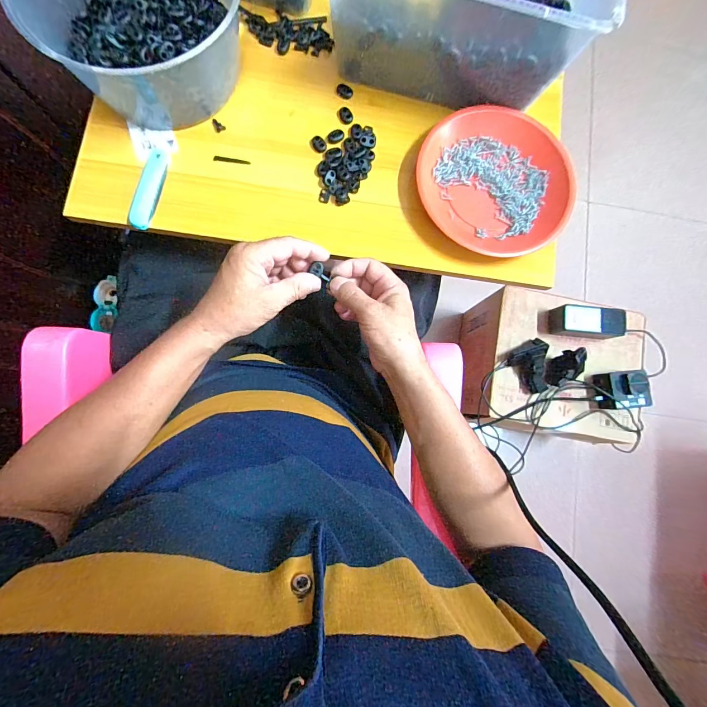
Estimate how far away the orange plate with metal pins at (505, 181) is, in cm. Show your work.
Edge pixels: (415, 181), (575, 181)
Actual size ≈ 19.9 cm
Apparent size = 575 − 415 = 160 px
Focal length ≈ 350 px
Distance = focal length × actual size ÷ apparent size = 350 × 19.9 ÷ 160 = 43.5 cm
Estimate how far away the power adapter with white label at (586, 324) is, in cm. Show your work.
Edge pixels: (547, 318), (626, 325)
Actual size ≈ 15.7 cm
Apparent size = √((626 − 547)² + (325 − 318)²) = 79 px
Distance = focal length × actual size ÷ apparent size = 350 × 15.7 ÷ 79 = 69.6 cm
